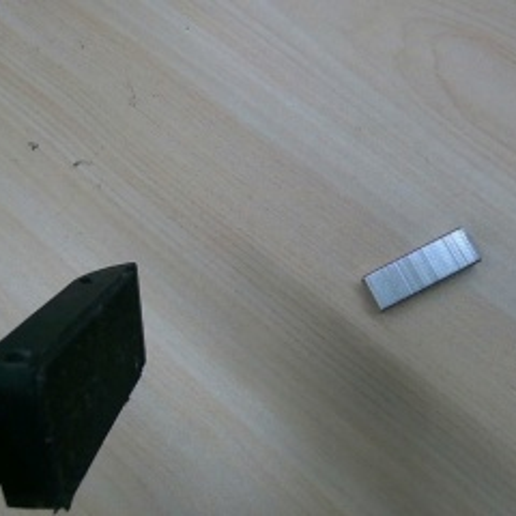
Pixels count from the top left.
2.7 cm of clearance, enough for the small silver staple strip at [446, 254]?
yep
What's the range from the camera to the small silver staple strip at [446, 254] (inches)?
about 5.9 in
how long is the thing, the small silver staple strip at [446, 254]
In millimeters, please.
about 35 mm
